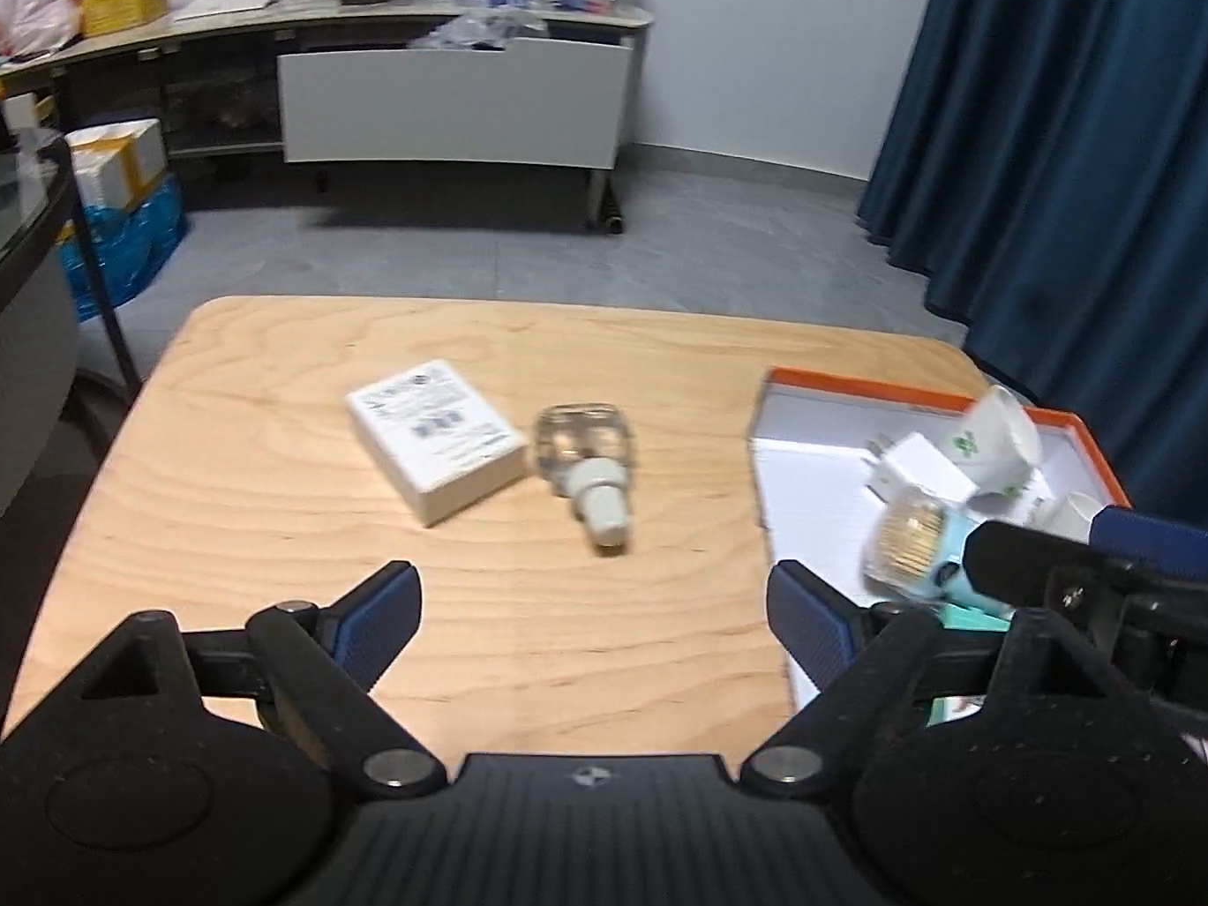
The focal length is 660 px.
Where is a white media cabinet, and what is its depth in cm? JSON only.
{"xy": [459, 101], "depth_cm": 99.4}
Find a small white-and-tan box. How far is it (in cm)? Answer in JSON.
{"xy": [437, 441], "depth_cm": 29.6}
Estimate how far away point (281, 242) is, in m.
1.157
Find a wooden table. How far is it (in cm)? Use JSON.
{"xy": [247, 507], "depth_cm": 28.3}
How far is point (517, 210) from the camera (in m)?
1.343
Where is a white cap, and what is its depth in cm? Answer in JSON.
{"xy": [587, 467], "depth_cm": 29.6}
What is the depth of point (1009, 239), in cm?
108.5
